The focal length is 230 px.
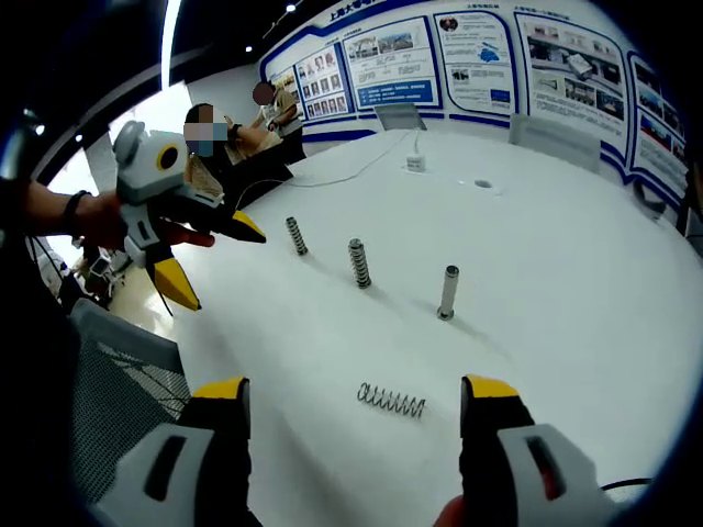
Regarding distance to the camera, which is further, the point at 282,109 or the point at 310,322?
the point at 282,109

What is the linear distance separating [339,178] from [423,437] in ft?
1.846

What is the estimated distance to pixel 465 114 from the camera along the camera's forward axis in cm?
159.9

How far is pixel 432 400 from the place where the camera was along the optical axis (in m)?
0.154

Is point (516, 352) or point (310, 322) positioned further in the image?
point (310, 322)

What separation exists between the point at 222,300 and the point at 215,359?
100 millimetres

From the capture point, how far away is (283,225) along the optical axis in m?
0.414

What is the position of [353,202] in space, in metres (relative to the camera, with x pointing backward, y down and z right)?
(-0.428, -0.133, -0.006)

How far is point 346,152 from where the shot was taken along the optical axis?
0.778 meters

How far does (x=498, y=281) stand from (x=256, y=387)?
0.275 metres

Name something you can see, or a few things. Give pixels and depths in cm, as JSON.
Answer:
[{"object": "loose spring", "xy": [390, 400], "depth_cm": 16.1}]

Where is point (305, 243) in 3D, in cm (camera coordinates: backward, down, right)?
(-35.2, -4.5, -7.8)

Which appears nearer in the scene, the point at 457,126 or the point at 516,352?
the point at 516,352

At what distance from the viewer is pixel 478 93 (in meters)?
1.355

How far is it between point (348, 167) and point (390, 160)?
122mm

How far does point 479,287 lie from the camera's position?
0.227m

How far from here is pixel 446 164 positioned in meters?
0.529

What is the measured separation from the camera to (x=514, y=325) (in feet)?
0.597
